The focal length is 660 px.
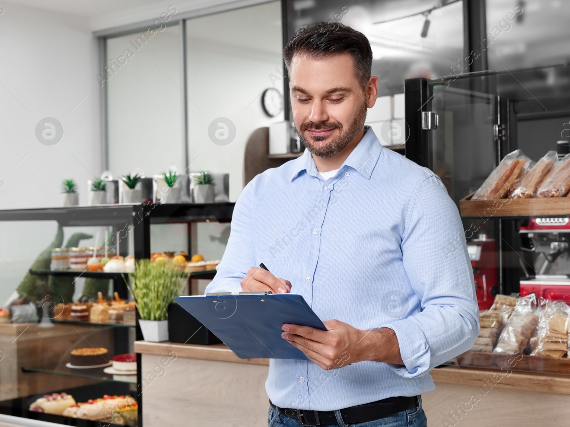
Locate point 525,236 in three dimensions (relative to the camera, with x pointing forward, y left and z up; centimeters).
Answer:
(199, -74, -7)

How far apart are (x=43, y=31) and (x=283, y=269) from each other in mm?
4711

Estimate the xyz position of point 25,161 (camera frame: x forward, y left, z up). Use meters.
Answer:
(5.11, 1.99, 0.40)

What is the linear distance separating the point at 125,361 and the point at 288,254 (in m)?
1.91

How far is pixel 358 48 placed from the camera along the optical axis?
4.35 ft

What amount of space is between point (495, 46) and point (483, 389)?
2668mm

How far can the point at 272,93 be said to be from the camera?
5.00 meters

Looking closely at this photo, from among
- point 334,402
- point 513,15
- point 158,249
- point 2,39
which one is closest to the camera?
point 334,402

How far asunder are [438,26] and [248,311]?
3397 millimetres

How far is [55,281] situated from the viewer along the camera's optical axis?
10.9ft

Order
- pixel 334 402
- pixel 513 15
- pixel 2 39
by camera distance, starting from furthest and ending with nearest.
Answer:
pixel 2 39
pixel 513 15
pixel 334 402

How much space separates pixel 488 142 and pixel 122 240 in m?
1.69

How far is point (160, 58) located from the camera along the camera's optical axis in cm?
550

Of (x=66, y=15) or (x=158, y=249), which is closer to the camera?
(x=158, y=249)

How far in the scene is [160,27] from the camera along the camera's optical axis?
5510mm

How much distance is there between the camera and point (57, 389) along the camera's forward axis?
131 inches

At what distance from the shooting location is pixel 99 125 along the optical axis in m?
5.87

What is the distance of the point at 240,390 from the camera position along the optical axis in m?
2.49

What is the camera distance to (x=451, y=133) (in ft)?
6.63

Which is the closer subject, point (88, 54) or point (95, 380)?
point (95, 380)

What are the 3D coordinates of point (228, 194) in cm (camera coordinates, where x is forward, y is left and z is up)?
(330, 28, 9)

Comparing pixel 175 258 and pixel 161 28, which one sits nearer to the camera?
pixel 175 258

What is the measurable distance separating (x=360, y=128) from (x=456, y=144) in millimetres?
760
